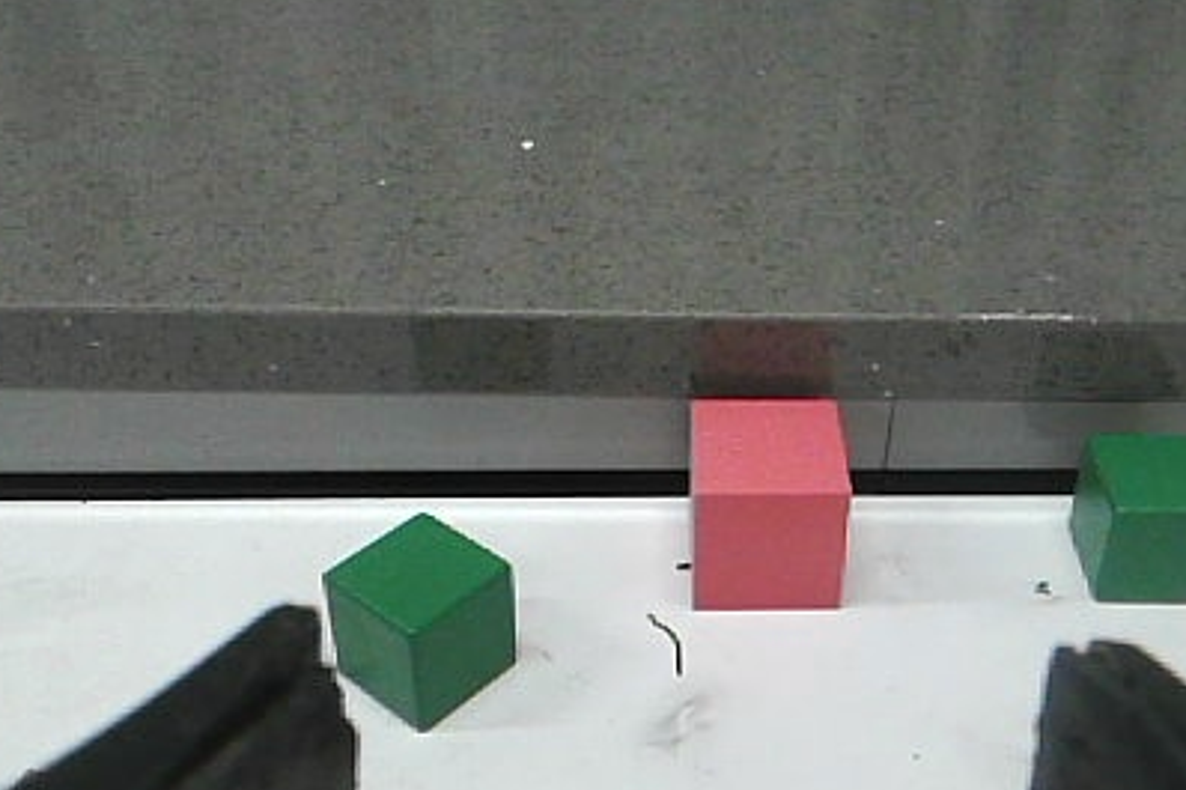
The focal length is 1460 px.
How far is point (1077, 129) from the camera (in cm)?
72.8
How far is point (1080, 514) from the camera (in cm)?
60.5
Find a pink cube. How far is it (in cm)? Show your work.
Position in the image: (767, 457)
Endpoints: (770, 400), (770, 606)
Size in pixels = 606 - 400 = 206 px
Real size ≈ 8.1 cm
Distance from the camera = focal length × real size / size in pixels = 1460 × 8.1 / 206 = 57.4 cm
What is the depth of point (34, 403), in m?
0.60
